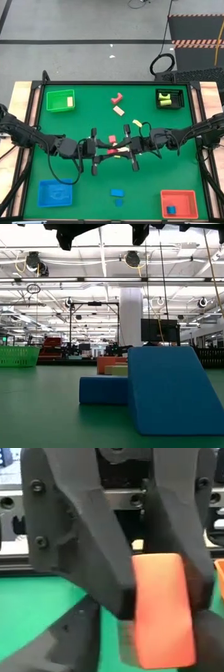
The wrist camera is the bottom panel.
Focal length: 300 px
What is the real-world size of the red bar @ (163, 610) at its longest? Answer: roughly 0.03 m
